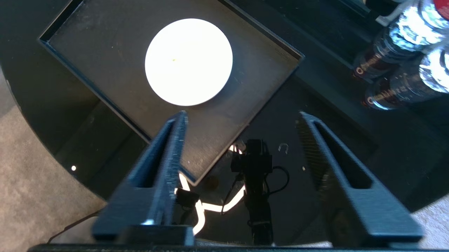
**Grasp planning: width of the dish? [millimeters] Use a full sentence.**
The true width of the dish is 123 millimetres.

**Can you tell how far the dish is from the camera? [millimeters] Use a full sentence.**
The dish lies at roughly 323 millimetres from the camera.

